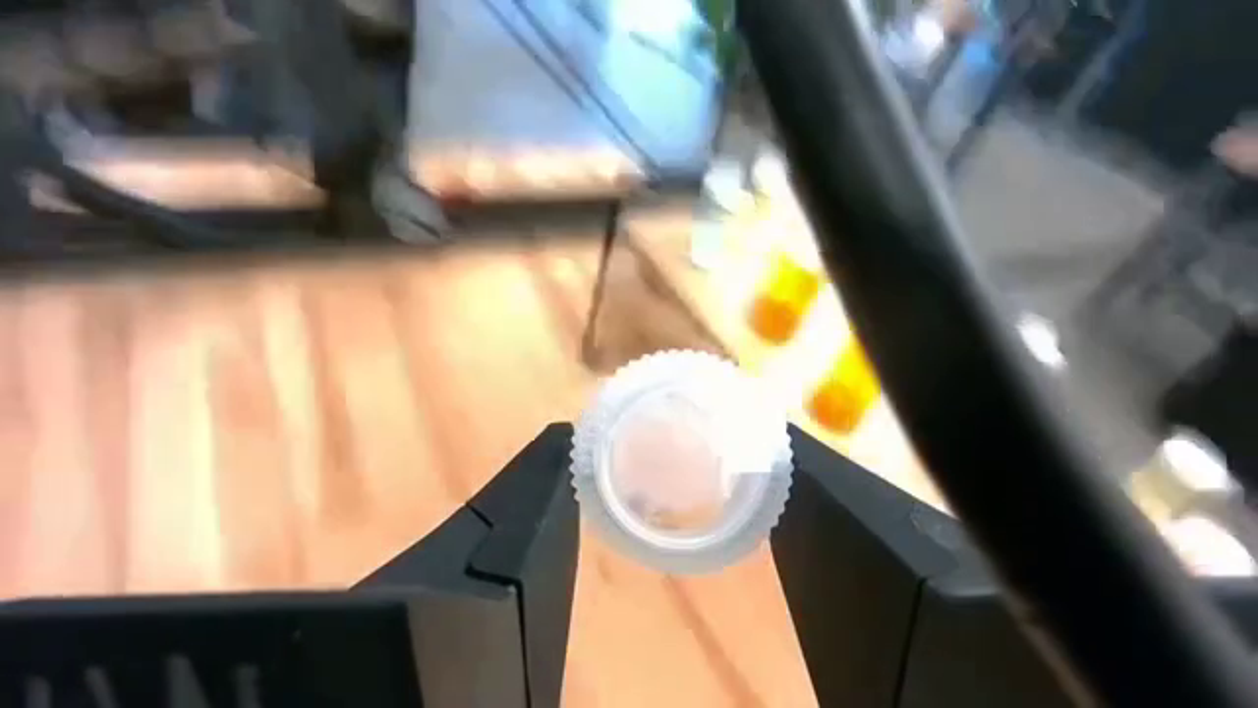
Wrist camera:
> Give your best guess for how wide the white ribbed cap at column 683, row 441 is. Give it in cm.
3.1 cm
> For the white ribbed cap at column 683, row 441 and the bottle at column 846, row 394, whose distance to the camera is larger?
[A] the bottle
[B] the white ribbed cap
[A] the bottle
> Give an estimate of the distance between the bottle at column 846, row 394 and the white ribbed cap at column 683, row 441.
[A] 29.1 cm
[B] 58.0 cm
[A] 29.1 cm
